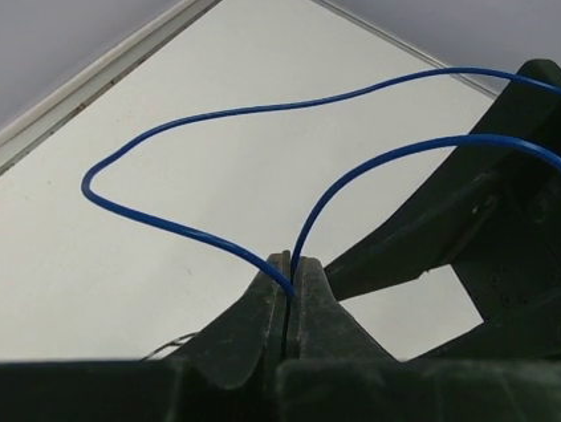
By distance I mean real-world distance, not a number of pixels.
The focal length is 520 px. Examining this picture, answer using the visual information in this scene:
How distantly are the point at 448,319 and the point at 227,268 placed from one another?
0.717ft

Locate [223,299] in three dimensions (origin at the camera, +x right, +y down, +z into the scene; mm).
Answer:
(-49, 77, 460)

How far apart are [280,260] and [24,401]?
4.10 inches

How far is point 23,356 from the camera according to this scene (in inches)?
15.84

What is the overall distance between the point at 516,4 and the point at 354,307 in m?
0.483

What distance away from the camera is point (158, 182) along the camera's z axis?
0.514 metres

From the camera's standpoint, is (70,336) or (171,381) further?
(70,336)

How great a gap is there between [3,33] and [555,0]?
63.7cm

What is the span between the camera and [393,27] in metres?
0.783

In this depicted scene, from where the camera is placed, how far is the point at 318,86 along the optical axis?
642 mm

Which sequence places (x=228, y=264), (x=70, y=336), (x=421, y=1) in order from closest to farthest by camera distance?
1. (x=70, y=336)
2. (x=228, y=264)
3. (x=421, y=1)

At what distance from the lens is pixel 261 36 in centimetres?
67.3

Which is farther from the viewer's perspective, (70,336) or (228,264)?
(228,264)

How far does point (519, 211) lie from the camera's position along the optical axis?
7.40 inches

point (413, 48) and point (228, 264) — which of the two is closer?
point (228, 264)

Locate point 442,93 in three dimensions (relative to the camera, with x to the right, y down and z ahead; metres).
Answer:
(0.220, -0.160, 0.691)

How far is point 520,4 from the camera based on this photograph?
0.672 meters

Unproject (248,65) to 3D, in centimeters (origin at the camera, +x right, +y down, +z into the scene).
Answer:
(-3.8, -17.7, 63.6)

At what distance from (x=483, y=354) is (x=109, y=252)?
37.0 centimetres

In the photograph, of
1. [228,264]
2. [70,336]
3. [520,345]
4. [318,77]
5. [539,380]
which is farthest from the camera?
[318,77]

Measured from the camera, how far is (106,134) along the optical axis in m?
0.533

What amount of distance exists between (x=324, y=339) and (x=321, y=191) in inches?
18.47

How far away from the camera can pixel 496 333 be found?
15.9cm
